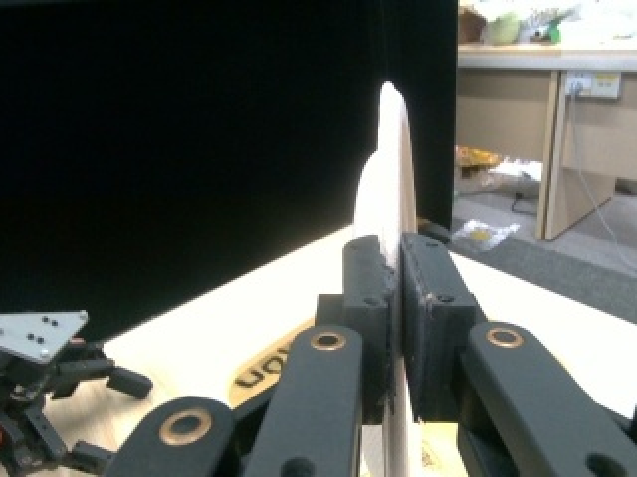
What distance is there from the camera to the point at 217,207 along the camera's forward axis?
4.105ft

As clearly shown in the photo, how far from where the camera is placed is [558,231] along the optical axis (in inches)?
68.67

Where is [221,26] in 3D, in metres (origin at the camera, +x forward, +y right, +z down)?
(1.164, -0.254, -0.563)

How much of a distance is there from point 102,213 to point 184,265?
0.813ft

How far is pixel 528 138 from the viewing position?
164.5cm

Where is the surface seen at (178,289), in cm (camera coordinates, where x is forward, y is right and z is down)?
(123.9, -39.0, 14.2)

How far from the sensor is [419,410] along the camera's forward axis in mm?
82

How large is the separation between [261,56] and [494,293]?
101.2 centimetres

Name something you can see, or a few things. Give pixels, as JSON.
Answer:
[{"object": "lid", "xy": [387, 169]}]

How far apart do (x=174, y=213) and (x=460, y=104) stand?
1.302 metres

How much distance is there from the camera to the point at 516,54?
151.7cm

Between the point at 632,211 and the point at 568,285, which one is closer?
the point at 568,285

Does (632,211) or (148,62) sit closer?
(148,62)

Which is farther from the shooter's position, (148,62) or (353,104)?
(353,104)

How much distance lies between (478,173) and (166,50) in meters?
1.799

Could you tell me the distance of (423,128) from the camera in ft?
4.820

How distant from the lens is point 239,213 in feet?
4.246

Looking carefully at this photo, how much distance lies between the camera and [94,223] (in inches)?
42.87
